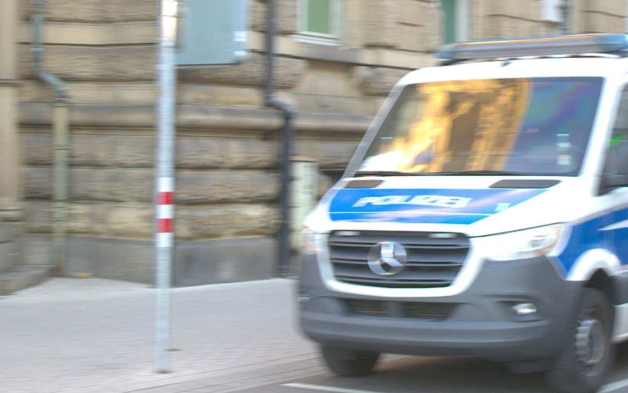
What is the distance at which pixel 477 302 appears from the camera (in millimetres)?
8820

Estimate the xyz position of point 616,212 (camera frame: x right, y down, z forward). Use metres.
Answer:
(1.98, 0.10, 9.48)

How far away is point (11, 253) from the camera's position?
15.2 m

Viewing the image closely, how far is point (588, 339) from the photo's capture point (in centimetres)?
909

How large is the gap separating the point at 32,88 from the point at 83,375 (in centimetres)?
707

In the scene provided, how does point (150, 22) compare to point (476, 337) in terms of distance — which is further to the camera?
point (150, 22)

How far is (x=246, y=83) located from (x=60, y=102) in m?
2.16

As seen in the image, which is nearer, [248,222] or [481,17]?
[248,222]

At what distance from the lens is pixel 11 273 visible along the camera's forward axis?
15178mm

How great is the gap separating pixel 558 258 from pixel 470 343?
766mm

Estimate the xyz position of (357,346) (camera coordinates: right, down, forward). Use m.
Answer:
(0.27, 0.92, 9.02)

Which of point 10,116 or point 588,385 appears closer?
point 588,385

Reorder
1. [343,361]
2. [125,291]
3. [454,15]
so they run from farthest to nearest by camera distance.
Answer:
[454,15], [125,291], [343,361]

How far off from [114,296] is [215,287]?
1.58m

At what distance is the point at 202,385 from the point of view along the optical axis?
32.8 ft

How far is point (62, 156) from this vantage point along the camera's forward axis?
1663 cm

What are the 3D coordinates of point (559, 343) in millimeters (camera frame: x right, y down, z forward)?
(1496, 886, 8847)

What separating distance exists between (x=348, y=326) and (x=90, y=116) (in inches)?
319

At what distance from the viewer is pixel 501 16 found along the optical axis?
22.6m

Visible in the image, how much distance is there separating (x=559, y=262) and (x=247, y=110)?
832 centimetres

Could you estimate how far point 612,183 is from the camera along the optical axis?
31.3ft

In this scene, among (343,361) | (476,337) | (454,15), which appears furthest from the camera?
(454,15)

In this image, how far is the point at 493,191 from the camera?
939cm
